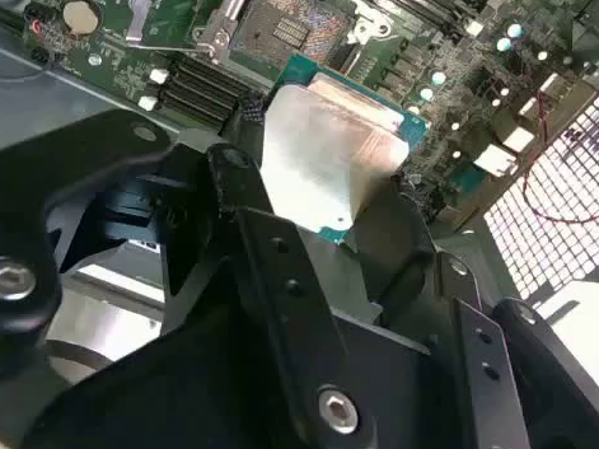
The camera is separated from point <344, 169> by 14.5 centimeters.
The estimated depth of the cpu cover located at <223, 4> from the camera is 27.6 centimeters.
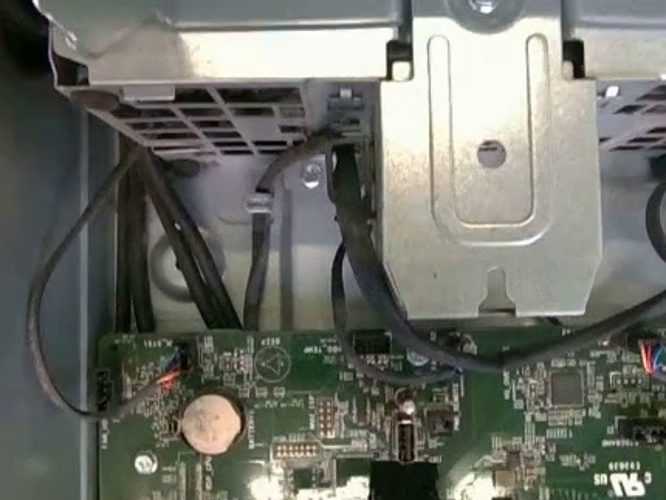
The camera is separated from the grey metal drive bracket located at <484, 147> by 13.4 centimeters.
The estimated depth of point <157, 129> from the camera is 18.3 centimeters.
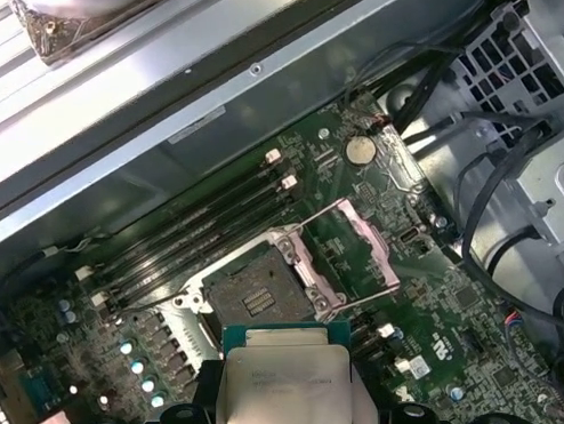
The camera is separated from point <379, 103> by 33.9 centimeters.
The estimated depth of point <177, 266> from the camera is 30.9 centimeters.
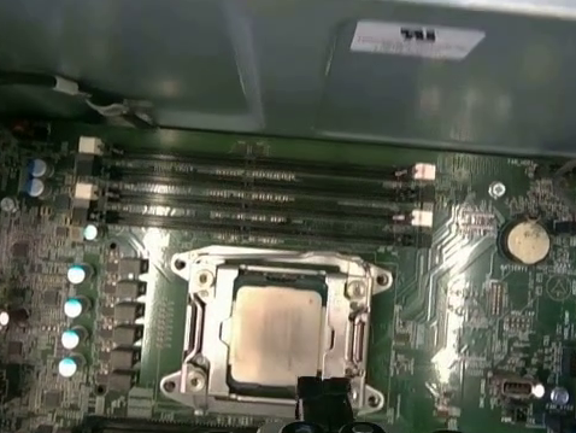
The camera is separated from point <313, 256> by 22.1 centimeters.
The estimated depth of point <129, 151> from the camera is 22.2 centimeters.
